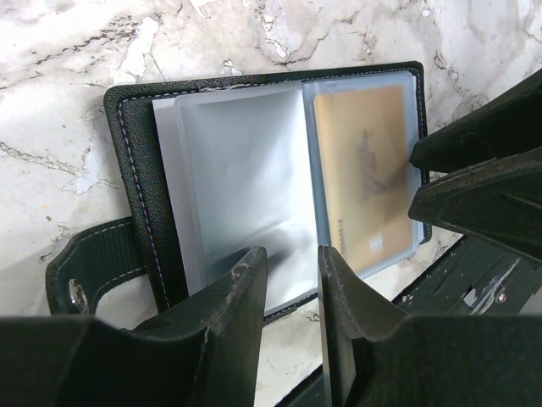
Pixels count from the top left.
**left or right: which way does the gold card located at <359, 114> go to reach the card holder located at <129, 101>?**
Left

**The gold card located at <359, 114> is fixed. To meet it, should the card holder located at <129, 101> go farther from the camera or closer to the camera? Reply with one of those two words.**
Farther

